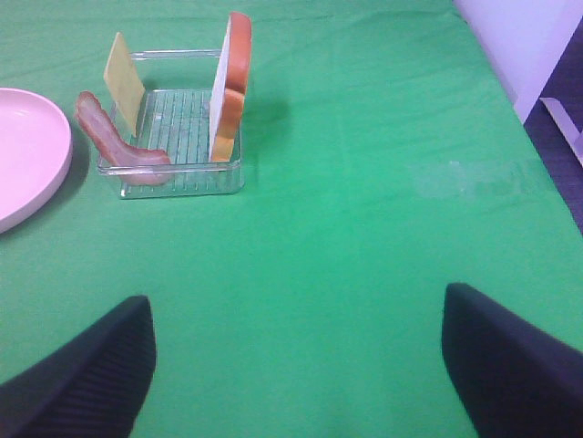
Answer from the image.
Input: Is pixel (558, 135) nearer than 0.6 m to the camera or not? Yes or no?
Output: no
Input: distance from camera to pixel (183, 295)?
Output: Maybe 387 mm.
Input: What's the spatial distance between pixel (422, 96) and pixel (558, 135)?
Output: My estimate is 1286 mm.
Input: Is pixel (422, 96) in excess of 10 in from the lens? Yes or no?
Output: yes
